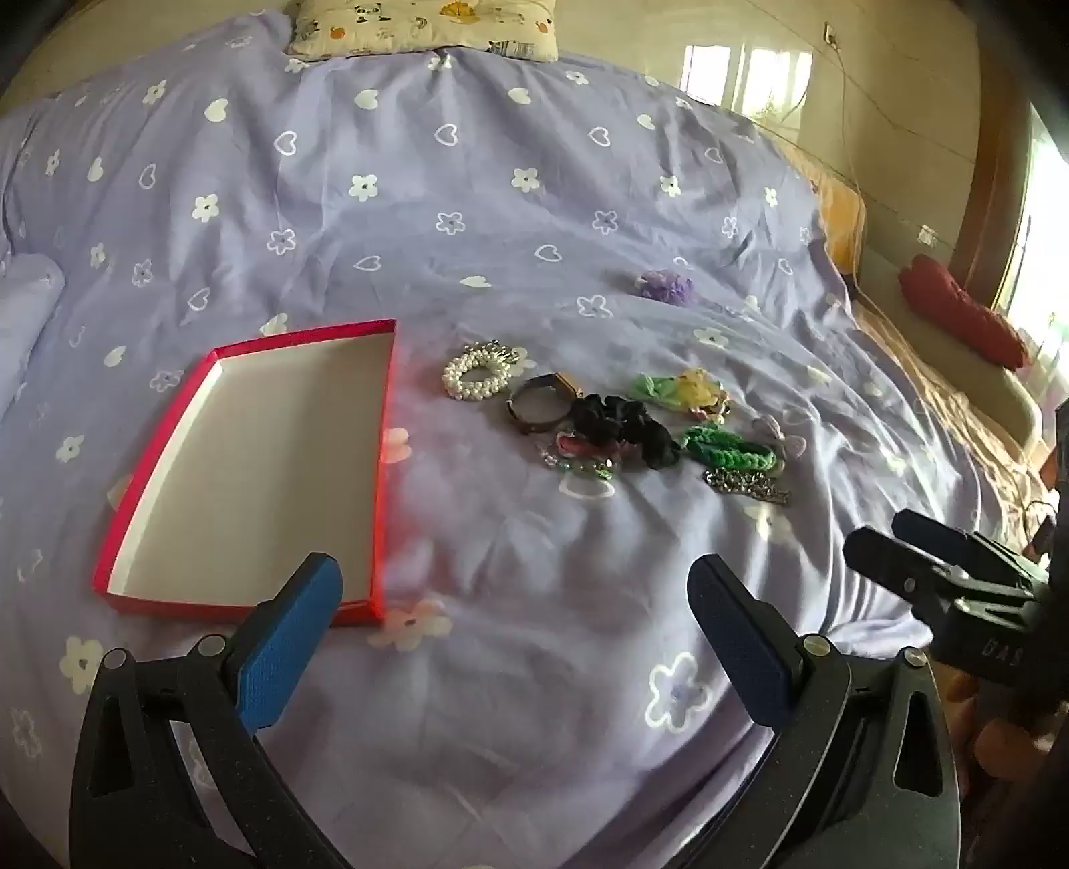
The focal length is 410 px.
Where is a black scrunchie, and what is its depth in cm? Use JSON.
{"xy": [606, 420], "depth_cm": 28.3}
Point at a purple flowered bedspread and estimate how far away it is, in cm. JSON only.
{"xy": [540, 707], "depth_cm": 15.0}
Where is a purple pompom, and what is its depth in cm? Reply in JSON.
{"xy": [669, 288], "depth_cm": 47.6}
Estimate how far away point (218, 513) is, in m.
0.233
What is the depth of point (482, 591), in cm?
20.8
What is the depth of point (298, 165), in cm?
41.6
